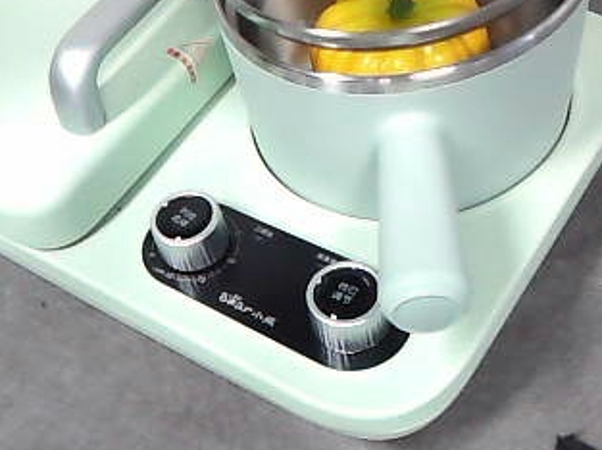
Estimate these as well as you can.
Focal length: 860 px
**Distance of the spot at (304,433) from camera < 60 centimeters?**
yep

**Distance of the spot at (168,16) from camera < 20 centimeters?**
nope

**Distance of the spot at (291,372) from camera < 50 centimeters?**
yep

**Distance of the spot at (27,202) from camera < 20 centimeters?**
nope

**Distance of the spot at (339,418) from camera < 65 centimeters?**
yep

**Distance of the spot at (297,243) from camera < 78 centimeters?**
yep

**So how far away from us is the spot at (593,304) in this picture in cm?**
It's about 41.9 centimeters away.

